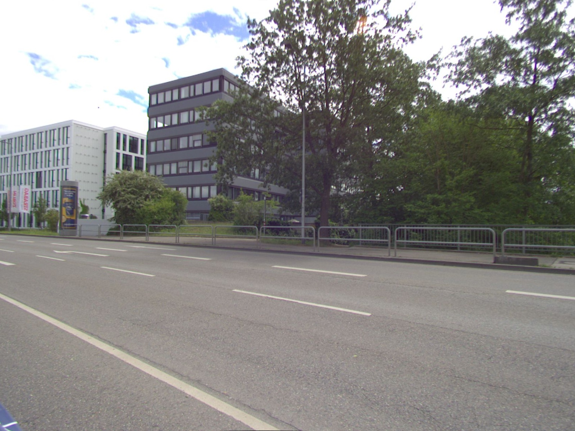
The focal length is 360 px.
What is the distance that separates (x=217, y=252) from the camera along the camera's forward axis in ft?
51.8

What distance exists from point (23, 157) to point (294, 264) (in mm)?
75286

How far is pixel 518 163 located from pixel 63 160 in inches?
2558

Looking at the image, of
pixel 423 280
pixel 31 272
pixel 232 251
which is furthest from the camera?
pixel 232 251

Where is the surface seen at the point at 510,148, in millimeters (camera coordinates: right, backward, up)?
(13167, -22135, 3882)

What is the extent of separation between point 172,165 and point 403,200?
36.4m

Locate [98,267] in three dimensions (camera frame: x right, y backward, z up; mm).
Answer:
(-5926, -10895, -1589)

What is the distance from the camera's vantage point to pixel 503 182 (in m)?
18.5

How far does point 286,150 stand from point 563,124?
14.7 metres

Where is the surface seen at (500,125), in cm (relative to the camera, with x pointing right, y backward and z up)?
(1167, -2047, 478)

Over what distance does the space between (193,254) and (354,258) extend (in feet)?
21.9

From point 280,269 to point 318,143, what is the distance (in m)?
12.1

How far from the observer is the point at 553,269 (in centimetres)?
969

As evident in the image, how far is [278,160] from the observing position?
2055cm

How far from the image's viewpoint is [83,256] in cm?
1431

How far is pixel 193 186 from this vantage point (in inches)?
1820

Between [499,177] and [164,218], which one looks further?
[164,218]

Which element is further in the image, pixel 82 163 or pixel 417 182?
pixel 82 163

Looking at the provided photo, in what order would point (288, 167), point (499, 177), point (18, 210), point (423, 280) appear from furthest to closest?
point (18, 210) → point (288, 167) → point (499, 177) → point (423, 280)

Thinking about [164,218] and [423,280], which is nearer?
[423,280]

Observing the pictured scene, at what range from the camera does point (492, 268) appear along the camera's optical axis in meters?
10.5

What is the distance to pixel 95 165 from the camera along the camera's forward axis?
6228 centimetres

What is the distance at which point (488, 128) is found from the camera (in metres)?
20.9
